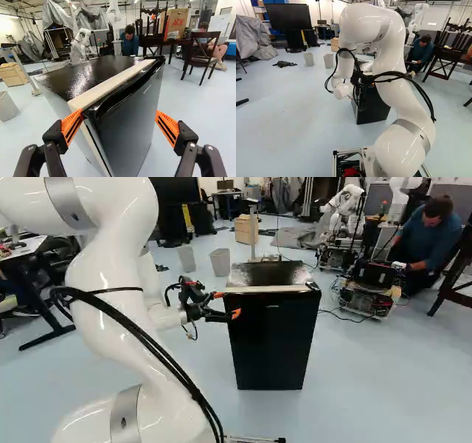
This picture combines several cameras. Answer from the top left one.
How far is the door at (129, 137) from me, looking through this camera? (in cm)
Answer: It's 32.7 centimetres away.
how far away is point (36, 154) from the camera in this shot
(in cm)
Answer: 9.4 centimetres from the camera.
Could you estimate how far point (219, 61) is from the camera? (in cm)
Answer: I'd estimate 221.1 centimetres.
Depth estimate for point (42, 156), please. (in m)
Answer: Approximately 0.101 metres.
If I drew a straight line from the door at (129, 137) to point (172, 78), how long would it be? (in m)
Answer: It's about 2.132 metres.
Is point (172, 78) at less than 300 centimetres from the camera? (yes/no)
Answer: yes
